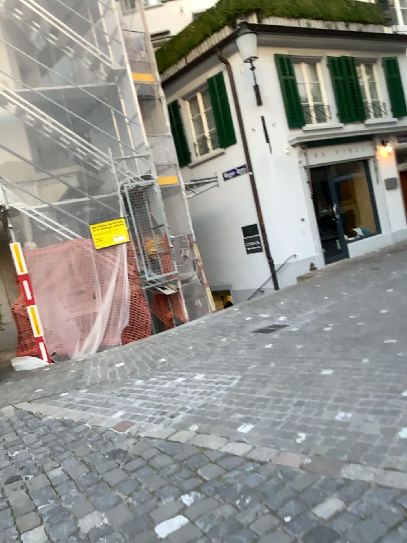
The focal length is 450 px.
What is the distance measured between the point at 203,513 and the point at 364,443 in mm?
1017

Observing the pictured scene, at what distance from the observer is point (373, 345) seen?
4328 mm

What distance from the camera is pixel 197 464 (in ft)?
9.32

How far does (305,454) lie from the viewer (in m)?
2.67

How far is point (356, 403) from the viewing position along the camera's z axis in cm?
316

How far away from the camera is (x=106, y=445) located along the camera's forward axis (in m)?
3.44

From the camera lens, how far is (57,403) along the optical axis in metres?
4.82

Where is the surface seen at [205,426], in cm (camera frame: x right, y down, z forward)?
(2, 120, 337)

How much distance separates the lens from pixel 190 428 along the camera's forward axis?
3395mm

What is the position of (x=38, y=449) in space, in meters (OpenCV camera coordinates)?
(-1.33, 1.49, 3.64)

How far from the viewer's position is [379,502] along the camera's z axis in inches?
82.4

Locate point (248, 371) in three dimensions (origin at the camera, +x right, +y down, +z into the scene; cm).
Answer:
(45, 103, 441)

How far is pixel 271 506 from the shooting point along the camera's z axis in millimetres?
2252

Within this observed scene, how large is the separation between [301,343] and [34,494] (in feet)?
9.91

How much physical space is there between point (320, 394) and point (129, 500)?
1622 mm
